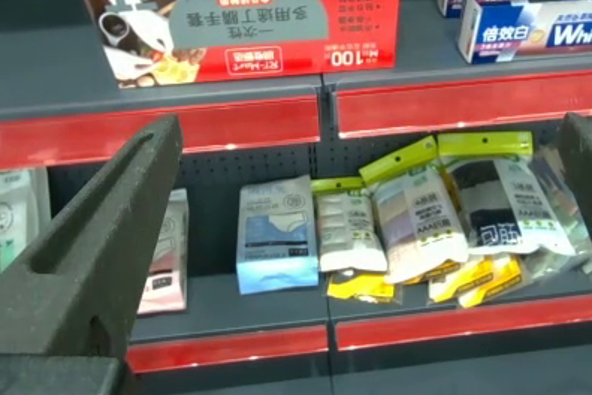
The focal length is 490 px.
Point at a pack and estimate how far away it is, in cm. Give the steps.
Pixel: (275, 214)
Opposite edges: (270, 182), (279, 288)
Apparent size = sqrt((279 - 270)^2 + (288 - 182)^2) = 106 px
Real size ≈ 17.9 cm
Distance from the camera = focal length * real size / apparent size = 490 * 17.9 / 106 = 82.7 cm
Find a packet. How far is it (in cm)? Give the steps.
Pixel: (352, 250)
Opposite edges: (317, 229), (372, 223)
Apparent size = sqrt((372 - 317)^2 + (229 - 223)^2) = 55 px
Real size ≈ 9.1 cm
Distance from the camera = focal length * real size / apparent size = 490 * 9.1 / 55 = 81.1 cm
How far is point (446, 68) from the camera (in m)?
0.44
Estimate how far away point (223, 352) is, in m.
0.73
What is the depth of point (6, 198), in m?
0.71
